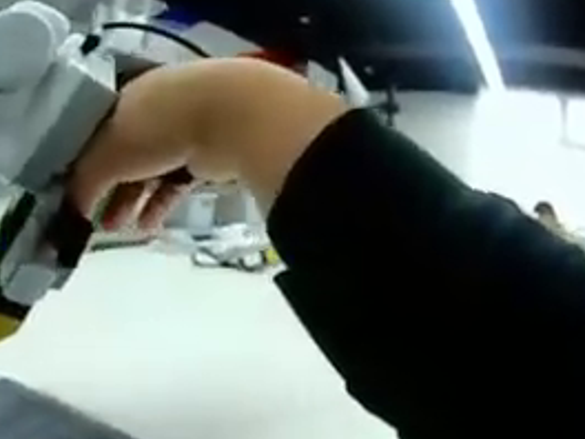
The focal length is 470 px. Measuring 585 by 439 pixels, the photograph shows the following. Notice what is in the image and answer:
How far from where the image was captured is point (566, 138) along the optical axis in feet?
16.168

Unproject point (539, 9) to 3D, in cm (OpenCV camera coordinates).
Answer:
(212.4, -204.2, 355.0)

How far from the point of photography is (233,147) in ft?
0.585

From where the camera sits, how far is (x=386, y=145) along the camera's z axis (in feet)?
0.518

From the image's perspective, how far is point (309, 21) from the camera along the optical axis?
4286 mm

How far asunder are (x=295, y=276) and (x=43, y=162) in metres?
0.116

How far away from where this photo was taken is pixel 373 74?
5.734 meters

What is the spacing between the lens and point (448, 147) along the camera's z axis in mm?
5690

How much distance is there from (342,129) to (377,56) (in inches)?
211.70

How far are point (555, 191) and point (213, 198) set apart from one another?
12.819 ft

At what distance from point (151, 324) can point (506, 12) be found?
14.360 feet

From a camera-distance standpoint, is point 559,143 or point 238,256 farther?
point 559,143

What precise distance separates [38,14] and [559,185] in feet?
19.003

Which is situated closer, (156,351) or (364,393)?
(364,393)

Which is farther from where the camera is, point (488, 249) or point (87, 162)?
point (87, 162)

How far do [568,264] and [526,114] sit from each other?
5922 millimetres

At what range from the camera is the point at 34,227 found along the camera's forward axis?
19.2 centimetres

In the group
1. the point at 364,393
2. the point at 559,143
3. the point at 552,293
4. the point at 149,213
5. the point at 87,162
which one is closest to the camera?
the point at 552,293

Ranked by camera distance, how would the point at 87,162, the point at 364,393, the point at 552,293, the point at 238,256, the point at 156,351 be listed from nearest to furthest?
the point at 552,293, the point at 364,393, the point at 87,162, the point at 156,351, the point at 238,256

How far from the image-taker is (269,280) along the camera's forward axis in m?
0.859

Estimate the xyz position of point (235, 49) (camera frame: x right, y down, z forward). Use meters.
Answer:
(-0.557, -1.702, 4.437)

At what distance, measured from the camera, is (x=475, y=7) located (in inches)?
127.92

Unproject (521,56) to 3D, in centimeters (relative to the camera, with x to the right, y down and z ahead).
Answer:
(243.7, -194.4, 457.1)
